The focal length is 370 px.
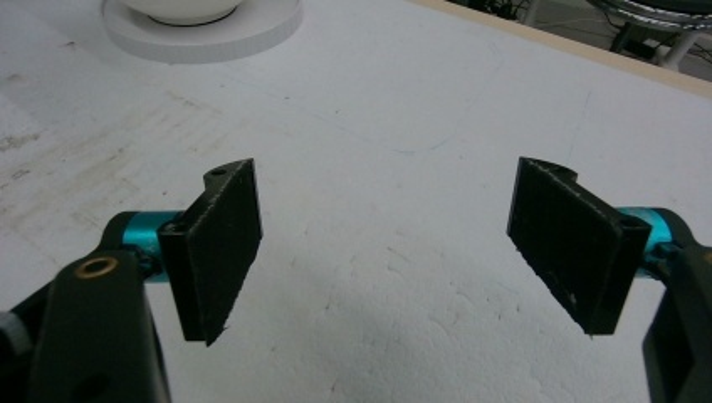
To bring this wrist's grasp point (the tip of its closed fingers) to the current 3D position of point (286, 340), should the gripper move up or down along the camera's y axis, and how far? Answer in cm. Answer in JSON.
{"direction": "down", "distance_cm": 5.1}

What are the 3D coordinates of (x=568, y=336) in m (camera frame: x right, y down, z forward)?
(0.093, 0.059, 0.158)

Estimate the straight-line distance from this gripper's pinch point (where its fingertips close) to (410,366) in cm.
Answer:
7.1

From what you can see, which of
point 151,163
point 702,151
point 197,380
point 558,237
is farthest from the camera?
point 702,151

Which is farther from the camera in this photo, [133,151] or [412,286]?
[133,151]

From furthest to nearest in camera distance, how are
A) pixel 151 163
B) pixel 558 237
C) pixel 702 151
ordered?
pixel 702 151
pixel 151 163
pixel 558 237

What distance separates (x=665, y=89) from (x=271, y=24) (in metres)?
0.317

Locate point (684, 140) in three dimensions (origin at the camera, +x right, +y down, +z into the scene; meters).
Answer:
(0.223, -0.041, 0.246)

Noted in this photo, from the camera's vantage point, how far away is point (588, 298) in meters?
0.082

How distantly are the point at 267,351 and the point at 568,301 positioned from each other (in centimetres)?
11.3

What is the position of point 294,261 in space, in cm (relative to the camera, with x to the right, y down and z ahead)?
(-2.9, 2.9, 17.5)

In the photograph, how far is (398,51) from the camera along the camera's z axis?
0.304 meters

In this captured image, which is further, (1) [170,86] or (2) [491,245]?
(1) [170,86]

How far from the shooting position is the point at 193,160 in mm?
215

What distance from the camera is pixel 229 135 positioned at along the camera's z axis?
230mm

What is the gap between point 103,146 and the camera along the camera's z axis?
0.218 m

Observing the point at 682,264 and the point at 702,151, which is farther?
the point at 702,151

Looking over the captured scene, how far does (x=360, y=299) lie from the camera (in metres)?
0.165

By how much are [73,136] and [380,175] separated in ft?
0.623

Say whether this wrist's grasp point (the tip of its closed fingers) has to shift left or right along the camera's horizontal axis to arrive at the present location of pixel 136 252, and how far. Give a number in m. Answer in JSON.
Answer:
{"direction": "left", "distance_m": 0.056}

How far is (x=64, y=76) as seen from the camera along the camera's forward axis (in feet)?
0.859

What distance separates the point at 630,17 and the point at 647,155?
789 mm

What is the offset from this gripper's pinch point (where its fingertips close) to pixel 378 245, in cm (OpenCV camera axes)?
(0.3, 1.6, 7.1)

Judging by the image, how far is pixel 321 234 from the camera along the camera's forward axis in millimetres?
186

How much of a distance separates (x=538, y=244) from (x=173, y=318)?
0.145 metres

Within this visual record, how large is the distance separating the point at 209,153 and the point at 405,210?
122 mm

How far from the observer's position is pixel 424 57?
0.980ft
